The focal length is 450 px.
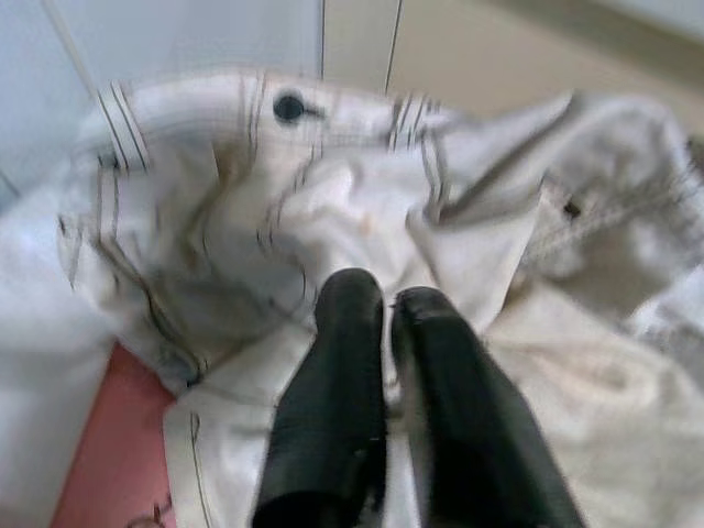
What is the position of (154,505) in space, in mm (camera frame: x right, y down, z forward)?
(-86, 108, 193)

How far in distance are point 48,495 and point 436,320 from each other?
7.85 inches

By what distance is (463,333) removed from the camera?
0.240 ft

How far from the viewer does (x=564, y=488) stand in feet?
0.200

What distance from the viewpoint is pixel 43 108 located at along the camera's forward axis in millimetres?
189

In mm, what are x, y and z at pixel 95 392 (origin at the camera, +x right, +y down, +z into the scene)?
(-115, 60, 198)

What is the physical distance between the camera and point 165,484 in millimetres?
194

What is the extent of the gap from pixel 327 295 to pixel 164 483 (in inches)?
6.19

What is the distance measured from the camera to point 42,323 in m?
0.181

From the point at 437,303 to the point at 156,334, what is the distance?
0.154m

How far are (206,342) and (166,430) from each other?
0.042 m

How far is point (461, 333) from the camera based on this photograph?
0.073 m

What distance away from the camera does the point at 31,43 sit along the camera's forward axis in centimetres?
18.6

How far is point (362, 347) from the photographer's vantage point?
0.070 metres

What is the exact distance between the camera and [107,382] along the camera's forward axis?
0.653 feet

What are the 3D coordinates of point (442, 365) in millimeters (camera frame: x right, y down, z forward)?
(14, 16, 67)

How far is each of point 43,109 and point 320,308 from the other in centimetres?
17.7

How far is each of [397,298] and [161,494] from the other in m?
0.165
